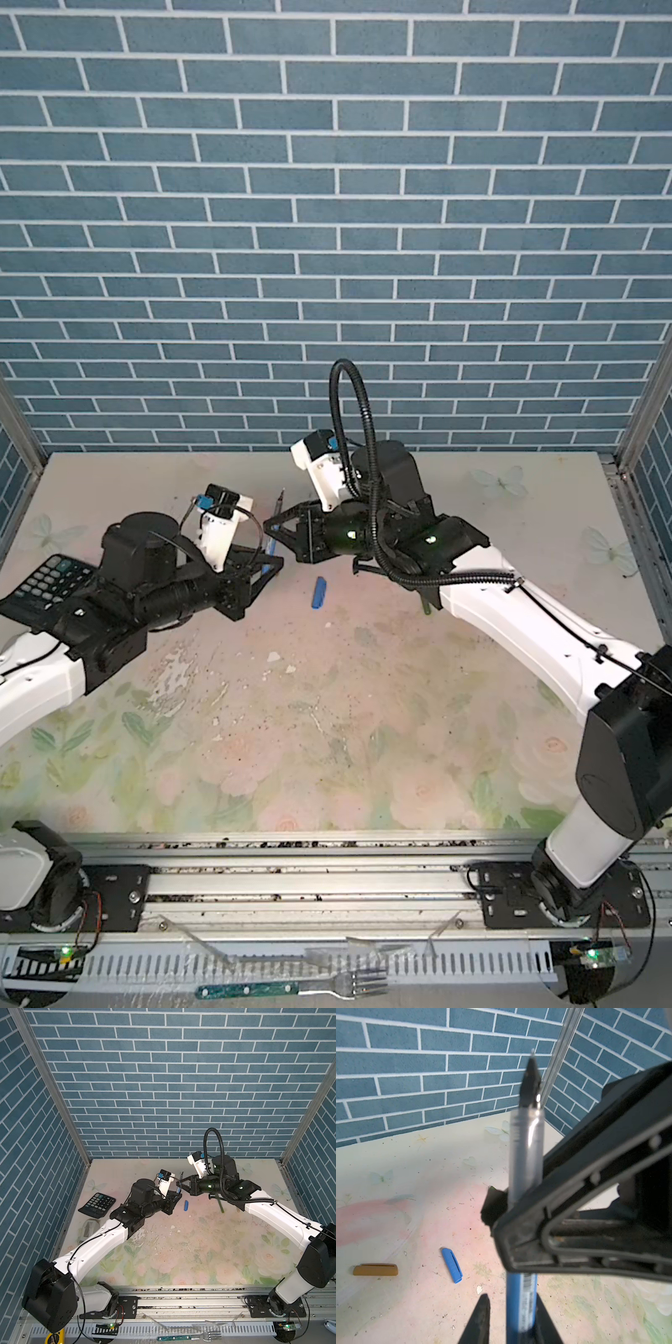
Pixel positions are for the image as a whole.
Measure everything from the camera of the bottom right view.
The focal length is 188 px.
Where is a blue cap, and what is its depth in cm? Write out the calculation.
Pixel: (452, 1265)
Endpoints: (445, 1247), (459, 1281)
Size in the image = √((459 - 445)² + (1281 - 1247)²) = 37 px
Actual size ≈ 6.0 cm
Depth = focal length · actual size / size in the image = 188 · 6.0 / 37 = 30.5 cm
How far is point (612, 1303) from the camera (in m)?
0.366
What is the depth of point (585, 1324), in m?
0.330
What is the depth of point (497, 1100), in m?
0.633
